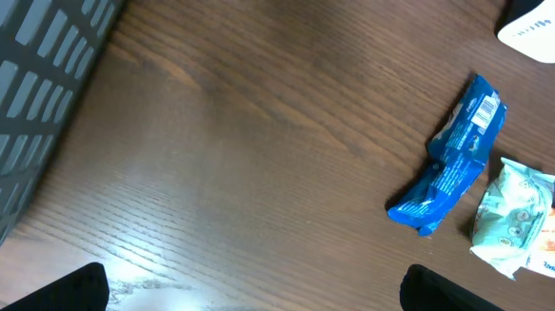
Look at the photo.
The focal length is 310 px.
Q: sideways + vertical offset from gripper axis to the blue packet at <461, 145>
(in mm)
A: Right 204 mm / down 36 mm
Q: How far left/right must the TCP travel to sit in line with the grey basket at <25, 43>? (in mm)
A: Left 121 mm
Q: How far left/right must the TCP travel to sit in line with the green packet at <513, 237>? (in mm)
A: Right 270 mm
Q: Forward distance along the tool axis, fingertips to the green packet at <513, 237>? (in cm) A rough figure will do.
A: 18 cm
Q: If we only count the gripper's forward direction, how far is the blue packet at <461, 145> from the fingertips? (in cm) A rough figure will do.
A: 21 cm
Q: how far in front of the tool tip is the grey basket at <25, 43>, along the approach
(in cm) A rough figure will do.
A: 11 cm
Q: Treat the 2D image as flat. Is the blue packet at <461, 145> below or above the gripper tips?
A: Above
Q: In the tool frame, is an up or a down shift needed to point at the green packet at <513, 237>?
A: Down
